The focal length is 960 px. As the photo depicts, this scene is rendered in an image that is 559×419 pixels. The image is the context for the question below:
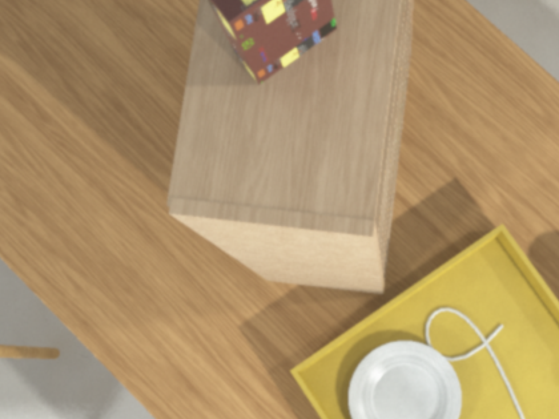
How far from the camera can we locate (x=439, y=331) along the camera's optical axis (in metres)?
1.538

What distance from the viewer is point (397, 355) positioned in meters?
1.529

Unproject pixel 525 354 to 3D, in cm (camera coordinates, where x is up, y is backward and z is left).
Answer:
(-23.2, -151.6, -39.1)

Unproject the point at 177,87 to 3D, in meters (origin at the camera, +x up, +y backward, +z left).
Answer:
(0.209, -1.661, 0.173)

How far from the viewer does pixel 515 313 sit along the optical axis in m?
1.528

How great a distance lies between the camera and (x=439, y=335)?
1.537 m

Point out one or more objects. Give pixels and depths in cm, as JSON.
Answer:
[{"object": "box", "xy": [273, 1], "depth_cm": 76.9}]

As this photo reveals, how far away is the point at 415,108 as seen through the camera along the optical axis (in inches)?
63.19

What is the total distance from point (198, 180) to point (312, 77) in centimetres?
14.4

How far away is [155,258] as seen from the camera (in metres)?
1.616

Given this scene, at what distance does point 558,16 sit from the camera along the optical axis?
2.461 metres

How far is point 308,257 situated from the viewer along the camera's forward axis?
1135mm
